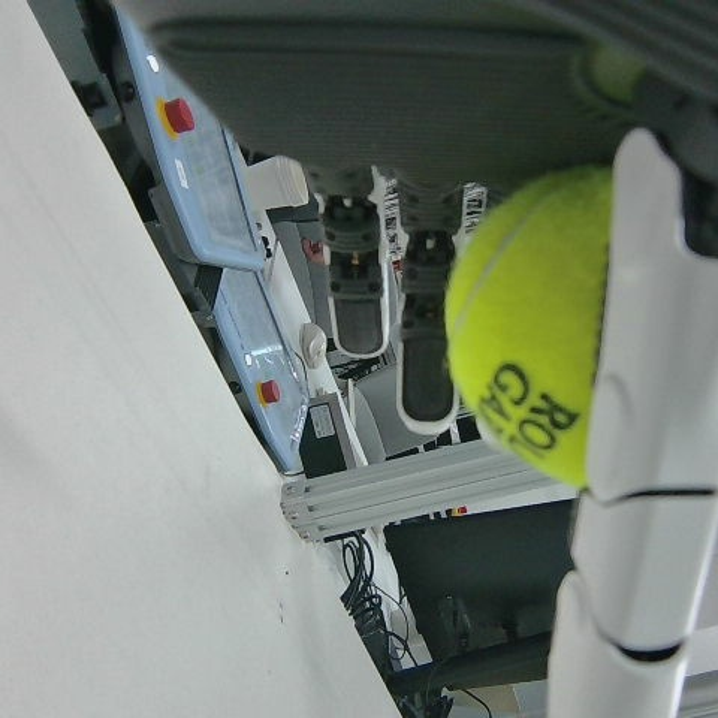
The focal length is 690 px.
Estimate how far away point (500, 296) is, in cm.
9.6
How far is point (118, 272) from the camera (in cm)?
48.1
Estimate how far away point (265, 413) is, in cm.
87.1
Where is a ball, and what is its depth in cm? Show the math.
Position in the image: (528, 280)
Edges: (511, 450), (536, 181)
Apparent span = sqrt((536 - 511)^2 + (450 - 181)^2) = 270 px
Real span ≈ 4.0 cm
Depth = focal length * real span / apparent span = 690 * 4.0 / 270 = 10.2 cm
